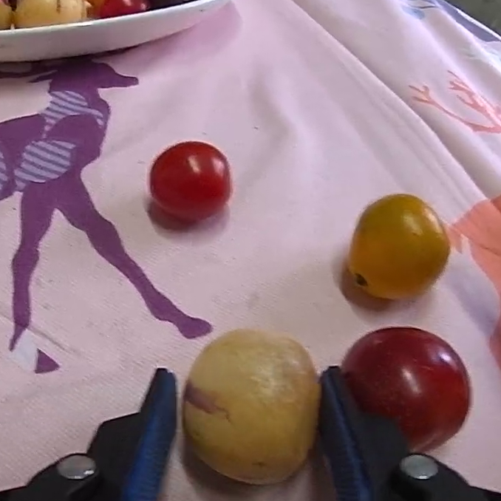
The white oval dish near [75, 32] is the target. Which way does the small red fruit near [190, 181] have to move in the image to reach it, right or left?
left
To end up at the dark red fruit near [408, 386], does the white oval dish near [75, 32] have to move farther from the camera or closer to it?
closer
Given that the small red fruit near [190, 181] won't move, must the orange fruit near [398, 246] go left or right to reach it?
left
